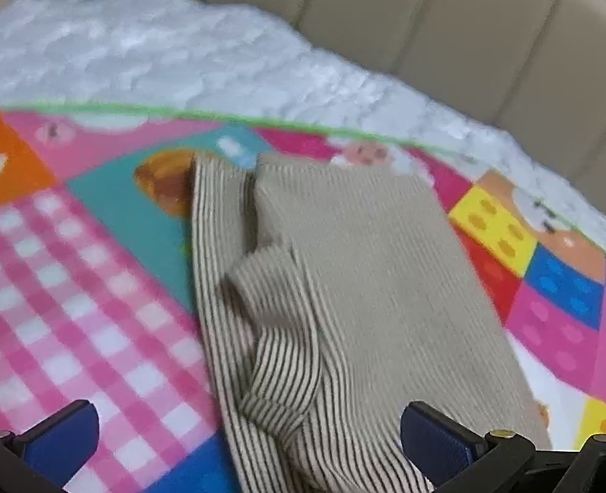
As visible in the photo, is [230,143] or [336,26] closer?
[230,143]

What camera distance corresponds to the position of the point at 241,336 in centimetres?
24.3

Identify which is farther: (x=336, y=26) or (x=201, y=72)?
(x=336, y=26)

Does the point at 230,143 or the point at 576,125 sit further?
the point at 576,125

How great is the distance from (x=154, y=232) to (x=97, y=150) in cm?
9.5

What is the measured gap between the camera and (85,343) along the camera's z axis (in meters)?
0.215

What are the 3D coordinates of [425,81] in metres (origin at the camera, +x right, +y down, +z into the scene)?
(0.209, -0.278, 0.750)

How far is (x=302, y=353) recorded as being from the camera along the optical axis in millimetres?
221

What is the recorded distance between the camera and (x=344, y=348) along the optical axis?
23.1cm

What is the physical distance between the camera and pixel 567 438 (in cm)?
28.9

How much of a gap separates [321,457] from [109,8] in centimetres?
67.5

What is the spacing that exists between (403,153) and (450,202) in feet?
0.263

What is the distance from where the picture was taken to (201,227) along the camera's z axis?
0.290 metres

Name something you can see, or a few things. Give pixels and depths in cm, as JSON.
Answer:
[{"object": "striped shirt", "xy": [348, 315], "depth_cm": 25.5}, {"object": "white quilted bed", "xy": [120, 48], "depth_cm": 50.6}]

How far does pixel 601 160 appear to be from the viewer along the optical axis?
70.9 cm

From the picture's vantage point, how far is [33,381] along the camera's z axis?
0.185 metres

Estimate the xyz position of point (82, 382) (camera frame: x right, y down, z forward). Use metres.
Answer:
(-0.102, 0.062, 0.198)

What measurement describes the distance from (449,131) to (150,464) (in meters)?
0.619
